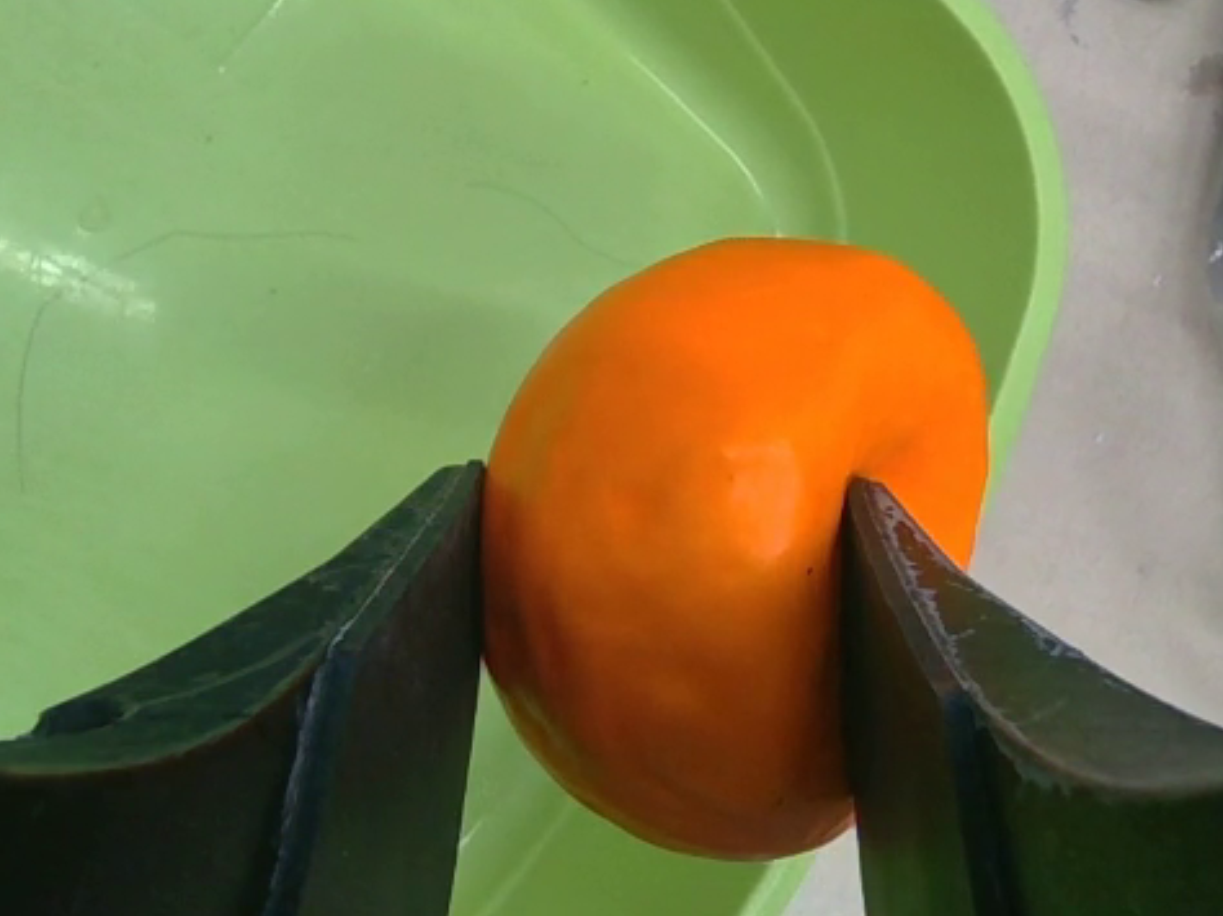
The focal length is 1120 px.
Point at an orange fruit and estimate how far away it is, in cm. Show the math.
Location: (762, 372)
Edges: (591, 806), (847, 245)
Apparent size = sqrt((847 - 591)**2 + (806 - 245)**2) = 617 px
Real size ~ 7.6 cm
Depth = focal length * real size / apparent size = 1120 * 7.6 / 617 = 13.8 cm
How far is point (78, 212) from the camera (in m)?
0.236
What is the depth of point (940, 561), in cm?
10.8
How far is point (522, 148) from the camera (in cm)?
27.6
